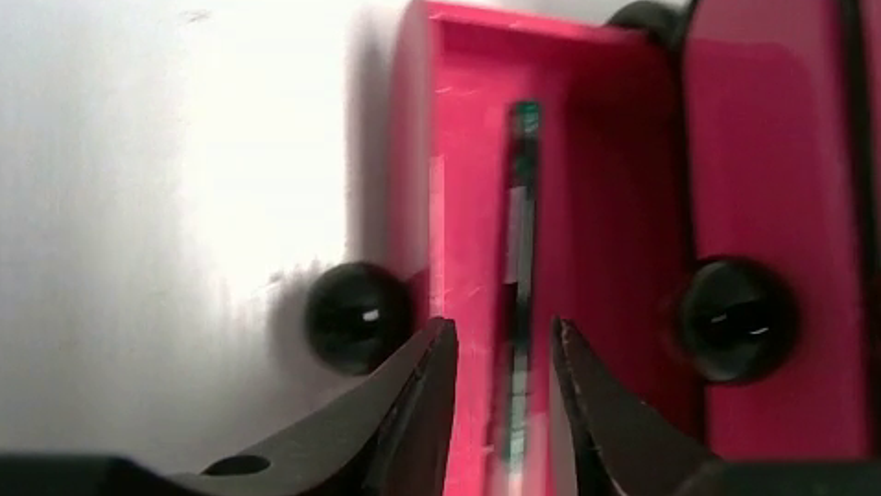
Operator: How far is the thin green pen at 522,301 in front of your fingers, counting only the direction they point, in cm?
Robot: 5.3 centimeters.
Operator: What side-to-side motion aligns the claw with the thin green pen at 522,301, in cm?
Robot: Right by 0.3 centimeters.
